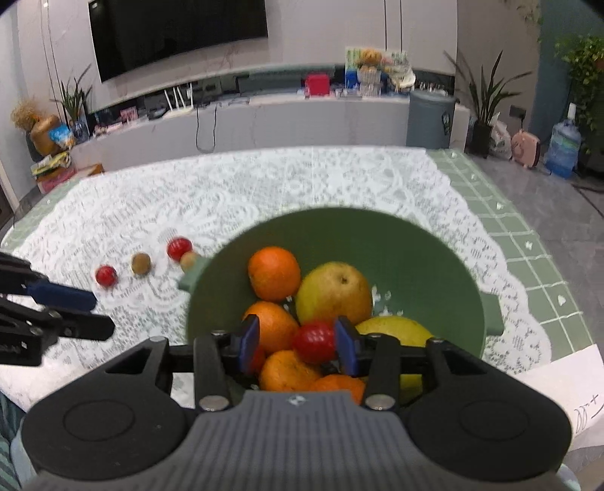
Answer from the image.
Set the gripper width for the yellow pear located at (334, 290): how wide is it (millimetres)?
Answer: around 55mm
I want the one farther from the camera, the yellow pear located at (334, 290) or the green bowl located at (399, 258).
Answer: the green bowl
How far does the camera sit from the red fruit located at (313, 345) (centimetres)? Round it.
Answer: around 18cm
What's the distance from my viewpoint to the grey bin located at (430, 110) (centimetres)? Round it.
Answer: around 115cm
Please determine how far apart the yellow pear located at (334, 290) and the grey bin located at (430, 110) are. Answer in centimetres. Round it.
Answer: around 136cm
